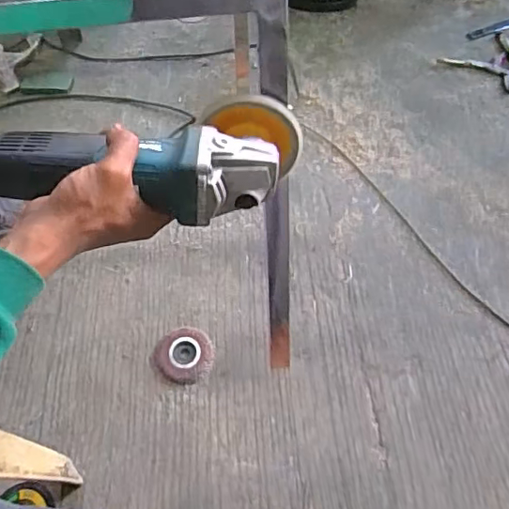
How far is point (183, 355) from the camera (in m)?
0.835
